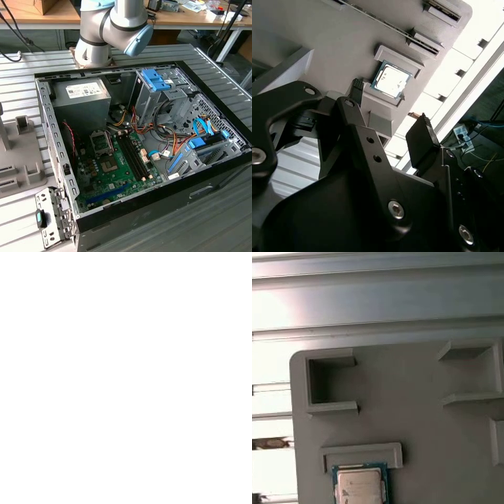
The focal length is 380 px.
Operator: Of the cpu at (360, 491) and the surface at (410, 290), which is a longer way from the camera?
Robot: The surface at (410, 290)
Operator: Between the surface at (289, 434) and the grey holder tray at (445, 415), what's the distance? [centimeters]
Robot: 11.3 centimetres
Operator: Depth to the grey holder tray at (445, 415), please. [centimeters]
Robot: 27.1 centimetres
Operator: distance from camera to the surface at (447, 314)? [centimeters]
Robot: 28.8 centimetres
